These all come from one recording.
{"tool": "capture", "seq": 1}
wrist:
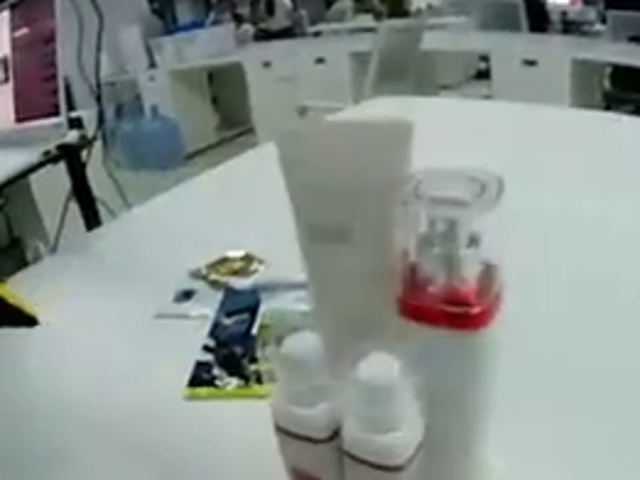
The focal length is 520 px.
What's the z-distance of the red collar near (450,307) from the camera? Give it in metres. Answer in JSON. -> {"result_m": 0.181}
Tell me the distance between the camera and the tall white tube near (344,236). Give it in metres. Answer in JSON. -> {"result_m": 0.211}
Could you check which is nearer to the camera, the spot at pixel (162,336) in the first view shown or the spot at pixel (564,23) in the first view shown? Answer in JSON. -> {"result": "spot at pixel (162,336) in the first view shown"}
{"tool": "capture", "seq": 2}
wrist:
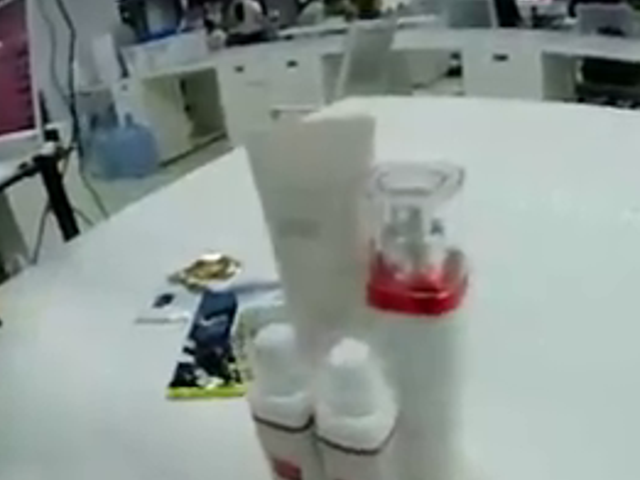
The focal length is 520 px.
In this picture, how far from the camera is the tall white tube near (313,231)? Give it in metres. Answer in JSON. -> {"result_m": 0.219}
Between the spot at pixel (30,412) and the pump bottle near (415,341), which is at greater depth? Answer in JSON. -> {"result": "spot at pixel (30,412)"}
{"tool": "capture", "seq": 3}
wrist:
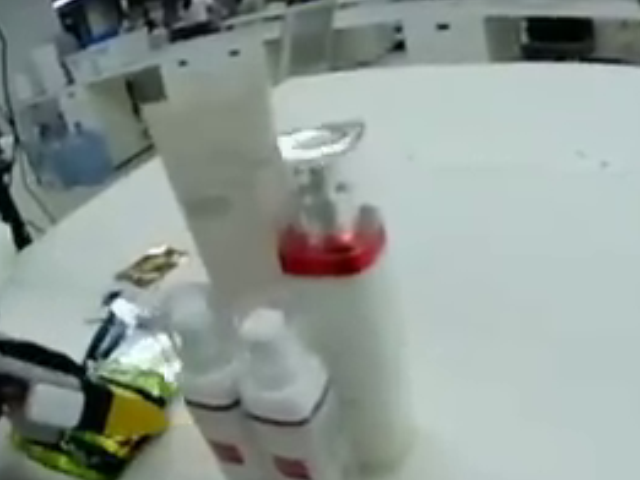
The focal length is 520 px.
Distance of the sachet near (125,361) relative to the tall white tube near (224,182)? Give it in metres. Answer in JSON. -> {"result_m": 0.208}
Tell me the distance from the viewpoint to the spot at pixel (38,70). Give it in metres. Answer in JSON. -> {"result_m": 3.554}
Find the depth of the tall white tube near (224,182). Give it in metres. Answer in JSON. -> {"result_m": 0.209}
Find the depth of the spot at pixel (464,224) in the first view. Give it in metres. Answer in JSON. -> {"result_m": 0.176}
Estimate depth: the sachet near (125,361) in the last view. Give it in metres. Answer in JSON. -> {"result_m": 0.351}
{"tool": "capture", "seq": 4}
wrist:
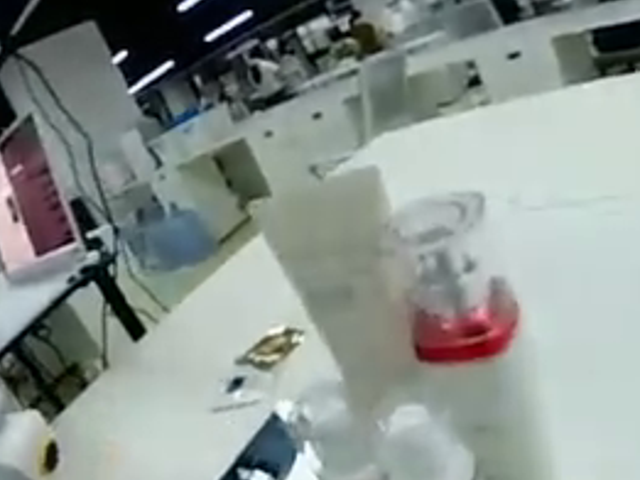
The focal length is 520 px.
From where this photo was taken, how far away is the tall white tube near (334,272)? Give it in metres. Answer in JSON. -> {"result_m": 0.205}
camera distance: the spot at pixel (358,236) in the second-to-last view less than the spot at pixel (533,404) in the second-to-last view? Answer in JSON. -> {"result": true}
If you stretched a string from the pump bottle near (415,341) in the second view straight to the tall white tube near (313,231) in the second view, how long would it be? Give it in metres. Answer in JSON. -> {"result_m": 0.064}
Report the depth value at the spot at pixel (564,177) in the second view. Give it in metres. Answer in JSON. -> {"result_m": 0.609}
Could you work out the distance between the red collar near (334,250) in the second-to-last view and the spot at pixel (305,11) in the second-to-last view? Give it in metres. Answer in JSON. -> {"result_m": 2.001}
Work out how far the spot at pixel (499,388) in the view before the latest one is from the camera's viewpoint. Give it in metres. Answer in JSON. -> {"result_m": 0.269}
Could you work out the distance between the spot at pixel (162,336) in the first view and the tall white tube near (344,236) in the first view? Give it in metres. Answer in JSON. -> {"result_m": 0.262}
